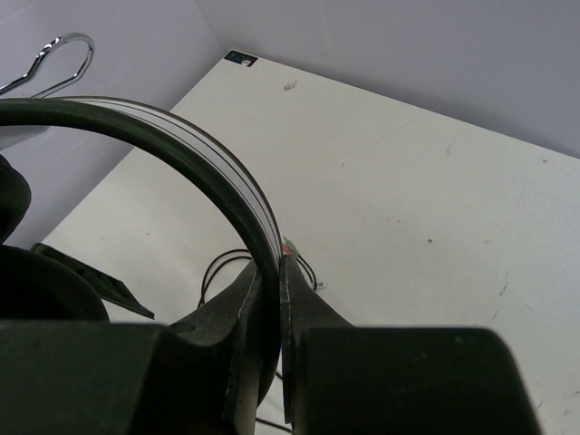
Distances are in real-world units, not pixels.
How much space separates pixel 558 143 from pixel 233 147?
0.57 m

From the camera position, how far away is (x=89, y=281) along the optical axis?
0.35m

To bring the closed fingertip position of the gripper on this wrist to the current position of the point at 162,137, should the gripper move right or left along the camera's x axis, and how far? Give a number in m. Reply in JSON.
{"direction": "left", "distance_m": 0.031}

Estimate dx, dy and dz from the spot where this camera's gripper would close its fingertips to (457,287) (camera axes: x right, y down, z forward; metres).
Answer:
(0.231, 0.070, 0.325)

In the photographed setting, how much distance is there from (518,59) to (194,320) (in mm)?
549

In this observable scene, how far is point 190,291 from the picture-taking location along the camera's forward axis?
61.5 cm

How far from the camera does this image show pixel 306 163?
0.67m

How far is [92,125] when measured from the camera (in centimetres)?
10.0

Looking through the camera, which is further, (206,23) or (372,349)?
(206,23)

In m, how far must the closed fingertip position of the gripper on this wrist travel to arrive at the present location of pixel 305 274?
0.40

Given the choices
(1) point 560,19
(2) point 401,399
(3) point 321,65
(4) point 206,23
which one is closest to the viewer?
(2) point 401,399

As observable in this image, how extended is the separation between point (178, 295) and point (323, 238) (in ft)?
0.89

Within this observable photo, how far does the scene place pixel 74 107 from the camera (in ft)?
0.32

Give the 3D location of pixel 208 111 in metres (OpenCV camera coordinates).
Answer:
(-0.195, -0.268, 0.847)

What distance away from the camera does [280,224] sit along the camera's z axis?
62.0cm

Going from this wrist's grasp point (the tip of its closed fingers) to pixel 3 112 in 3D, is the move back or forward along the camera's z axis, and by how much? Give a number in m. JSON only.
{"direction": "back", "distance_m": 0.052}

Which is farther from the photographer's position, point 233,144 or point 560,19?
point 233,144

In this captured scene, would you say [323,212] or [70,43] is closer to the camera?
[323,212]

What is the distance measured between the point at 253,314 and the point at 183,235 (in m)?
0.62

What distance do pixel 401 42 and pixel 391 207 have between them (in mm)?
265

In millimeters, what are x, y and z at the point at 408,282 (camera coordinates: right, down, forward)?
(167, 84, 500)

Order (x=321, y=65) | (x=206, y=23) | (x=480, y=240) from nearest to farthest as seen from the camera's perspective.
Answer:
1. (x=480, y=240)
2. (x=321, y=65)
3. (x=206, y=23)

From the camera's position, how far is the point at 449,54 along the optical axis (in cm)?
52.3

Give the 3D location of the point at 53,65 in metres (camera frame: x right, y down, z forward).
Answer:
(-0.478, -0.317, 0.707)

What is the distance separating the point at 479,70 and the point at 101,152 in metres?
0.81

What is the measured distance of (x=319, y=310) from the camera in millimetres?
88

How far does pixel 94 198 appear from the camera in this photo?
0.83 metres
